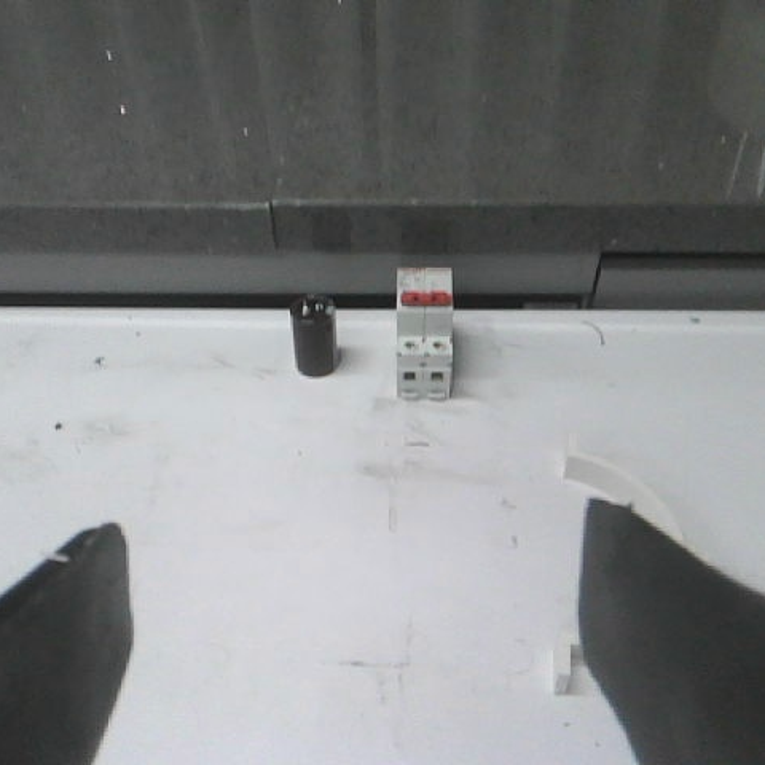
Q1. Tell me if the tool tip is pointed at the breaker at (423, 287) with no more than 3 cm of miss. Answer yes or no.
A1. no

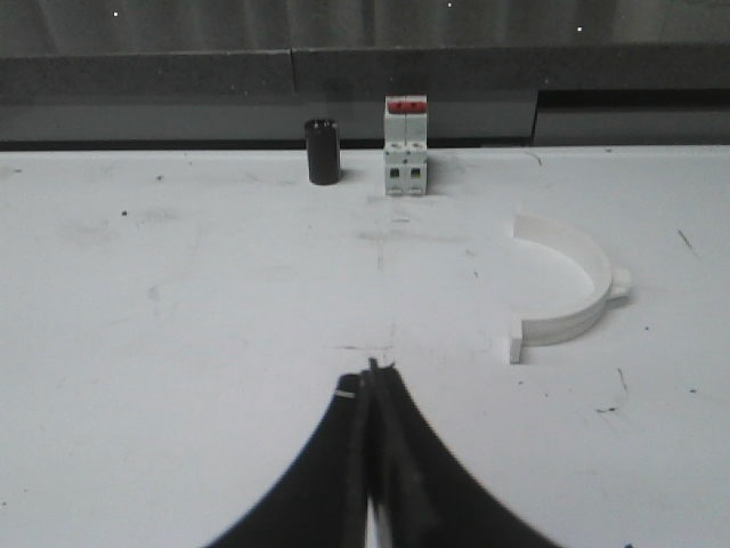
Q2. Tell me if the tool tip is pointed at the breaker at (406, 113) with no more than 2 cm of miss. Answer yes or no.
A2. no

